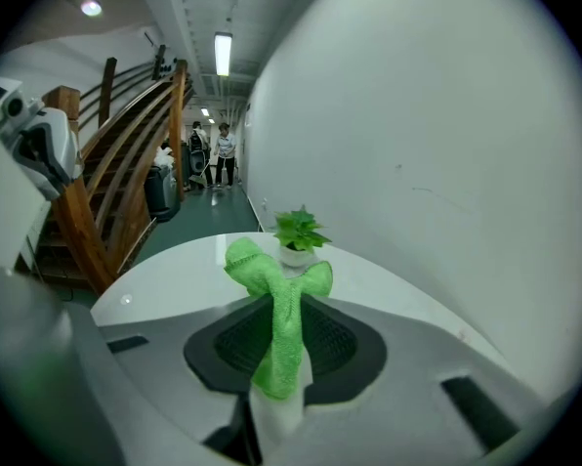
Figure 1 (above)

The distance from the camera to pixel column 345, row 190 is 47.8 centimetres.
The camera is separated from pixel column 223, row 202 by 228.3 centimetres.
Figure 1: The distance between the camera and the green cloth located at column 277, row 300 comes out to 10.6 centimetres.
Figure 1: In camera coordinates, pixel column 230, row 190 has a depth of 287.2 centimetres.
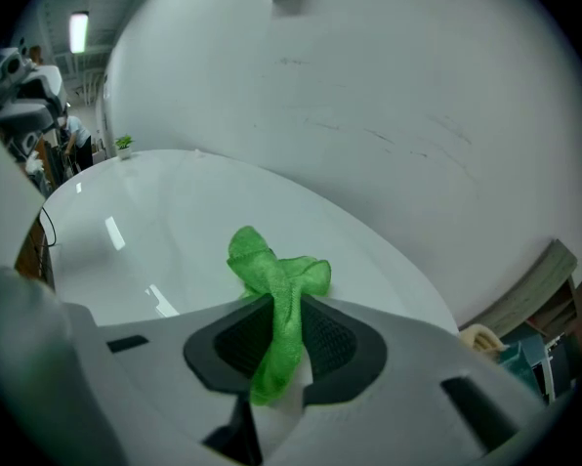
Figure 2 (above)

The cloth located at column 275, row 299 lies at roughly 10.9 centimetres from the camera.
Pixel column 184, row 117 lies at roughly 44.4 centimetres from the camera.
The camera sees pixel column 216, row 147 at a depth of 46.0 centimetres.
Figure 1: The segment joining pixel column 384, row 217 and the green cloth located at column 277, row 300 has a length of 37.5 centimetres.
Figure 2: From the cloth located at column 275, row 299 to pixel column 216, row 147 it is 58.0 centimetres.
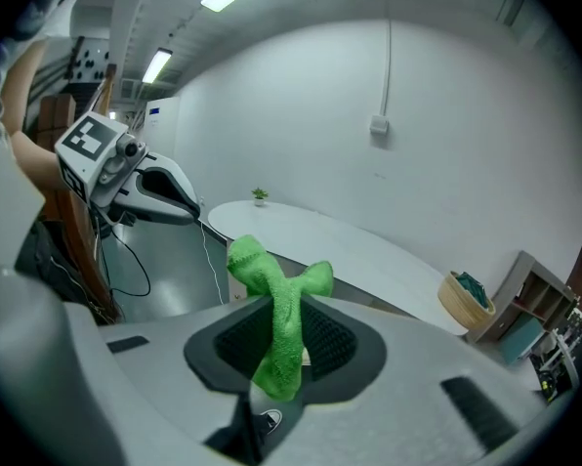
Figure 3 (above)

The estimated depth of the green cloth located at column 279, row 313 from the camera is 10.2 centimetres.
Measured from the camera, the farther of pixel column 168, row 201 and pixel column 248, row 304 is pixel column 168, row 201.
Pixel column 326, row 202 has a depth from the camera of 88.6 centimetres.
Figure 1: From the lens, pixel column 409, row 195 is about 28.7 centimetres away.
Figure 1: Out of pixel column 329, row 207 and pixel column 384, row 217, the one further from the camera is pixel column 329, row 207.
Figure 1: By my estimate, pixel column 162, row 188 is 134.6 centimetres from the camera.
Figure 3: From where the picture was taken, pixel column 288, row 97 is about 78.4 centimetres away.
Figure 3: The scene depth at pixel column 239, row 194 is 127.2 centimetres.
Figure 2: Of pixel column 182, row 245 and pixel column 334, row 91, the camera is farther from pixel column 334, row 91.
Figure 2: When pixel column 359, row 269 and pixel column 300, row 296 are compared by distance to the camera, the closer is pixel column 300, row 296.
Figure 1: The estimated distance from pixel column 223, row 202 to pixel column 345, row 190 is 227.1 centimetres.
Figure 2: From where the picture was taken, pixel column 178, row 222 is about 19.8 centimetres away.
